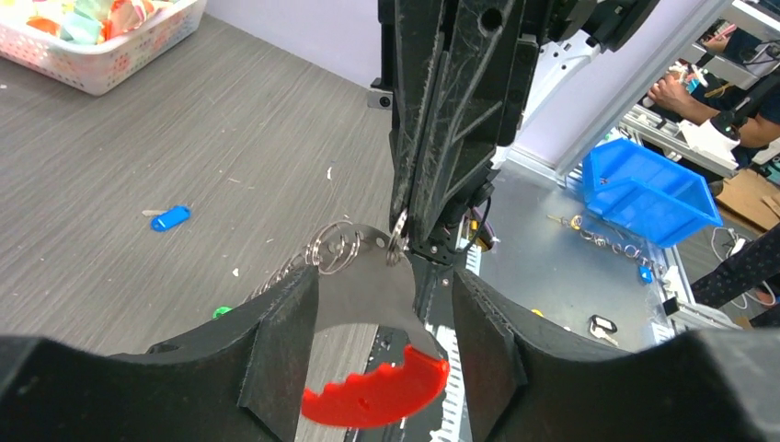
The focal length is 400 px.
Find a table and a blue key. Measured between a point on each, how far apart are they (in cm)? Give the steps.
Table: pixel (139, 138), depth ≈ 56.3 cm
Blue key: pixel (172, 218), depth ≈ 49.9 cm
Gap in the image plane ≈ 14.2 cm
Depth gap = 56.3 - 49.9 = 6.4 cm
Straight-line distance = √(gap in the image plane² + depth gap²) = √(14.2² + 6.4²) = 15.6 cm
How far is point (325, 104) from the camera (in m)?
0.762
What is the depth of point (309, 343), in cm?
12.8
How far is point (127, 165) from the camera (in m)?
0.529
